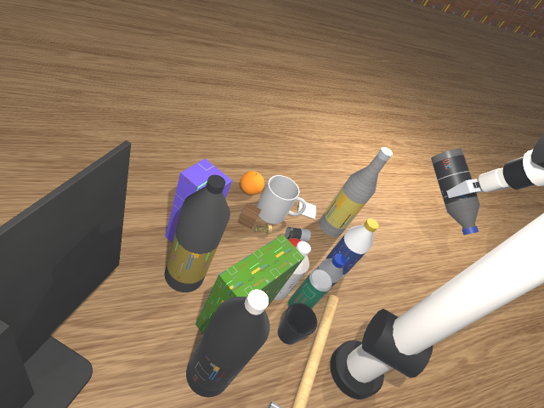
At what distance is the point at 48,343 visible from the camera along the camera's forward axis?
666 mm

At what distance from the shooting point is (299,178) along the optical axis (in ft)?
3.953

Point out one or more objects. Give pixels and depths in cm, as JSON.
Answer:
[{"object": "mug", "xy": [276, 205], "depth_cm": 98.5}, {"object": "cup", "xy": [298, 322], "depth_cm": 84.6}]

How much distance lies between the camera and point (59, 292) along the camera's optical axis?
560 mm

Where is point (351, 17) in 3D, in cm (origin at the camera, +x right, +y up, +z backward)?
(49.8, 117.0, -238.2)

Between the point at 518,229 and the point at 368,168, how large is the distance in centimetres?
88.7

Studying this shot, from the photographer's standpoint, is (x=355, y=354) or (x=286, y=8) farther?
(x=286, y=8)

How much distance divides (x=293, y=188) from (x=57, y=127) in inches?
25.43

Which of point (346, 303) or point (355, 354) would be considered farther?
point (346, 303)

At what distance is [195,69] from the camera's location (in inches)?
55.22

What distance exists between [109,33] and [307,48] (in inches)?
35.96

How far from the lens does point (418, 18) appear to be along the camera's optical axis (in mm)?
2903

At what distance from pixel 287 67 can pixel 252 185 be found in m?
0.836

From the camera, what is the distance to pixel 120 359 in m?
0.699

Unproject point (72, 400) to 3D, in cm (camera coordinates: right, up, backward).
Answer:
(-33.1, -32.6, -63.0)

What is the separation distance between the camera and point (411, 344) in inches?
25.67

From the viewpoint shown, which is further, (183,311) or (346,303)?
(346,303)

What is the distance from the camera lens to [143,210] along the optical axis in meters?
0.926
